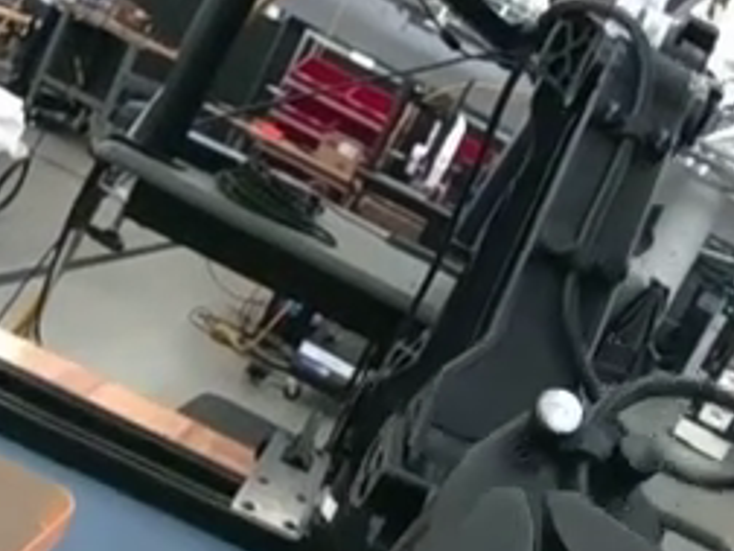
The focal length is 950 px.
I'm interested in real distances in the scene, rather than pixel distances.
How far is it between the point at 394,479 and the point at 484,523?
0.783ft

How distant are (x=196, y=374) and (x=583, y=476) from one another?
3.33 metres

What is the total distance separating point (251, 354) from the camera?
3814mm

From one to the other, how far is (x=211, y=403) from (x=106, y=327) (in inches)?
20.64

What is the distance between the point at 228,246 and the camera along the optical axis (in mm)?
1010

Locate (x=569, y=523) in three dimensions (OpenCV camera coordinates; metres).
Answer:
(0.020, 0.025, 0.091)

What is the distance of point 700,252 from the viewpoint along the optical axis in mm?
4745

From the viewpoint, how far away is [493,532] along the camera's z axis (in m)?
0.09

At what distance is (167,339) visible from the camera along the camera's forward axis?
375.1cm

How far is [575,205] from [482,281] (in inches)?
6.09

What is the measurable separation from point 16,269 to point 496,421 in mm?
3747

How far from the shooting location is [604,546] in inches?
3.33

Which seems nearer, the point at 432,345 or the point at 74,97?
the point at 432,345

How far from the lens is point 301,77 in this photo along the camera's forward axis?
17.797 feet

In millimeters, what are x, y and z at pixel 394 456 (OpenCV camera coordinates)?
(10, 64, 329)

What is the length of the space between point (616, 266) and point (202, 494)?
35.4 cm

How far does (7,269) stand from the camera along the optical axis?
3.78 meters

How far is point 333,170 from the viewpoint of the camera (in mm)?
5150

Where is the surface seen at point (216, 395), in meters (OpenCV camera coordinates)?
(-0.525, 0.431, 3.390)
